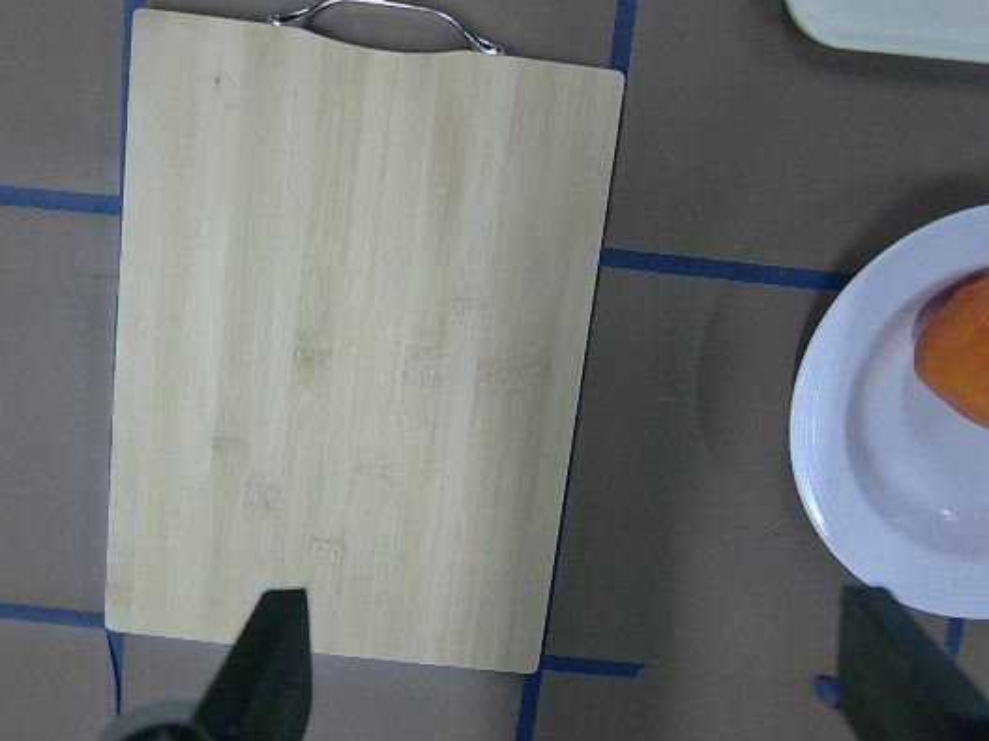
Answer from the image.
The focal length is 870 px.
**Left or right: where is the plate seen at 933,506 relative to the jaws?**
Right

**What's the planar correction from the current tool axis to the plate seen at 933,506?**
Right: 8.7 inches and down: 3.6 inches

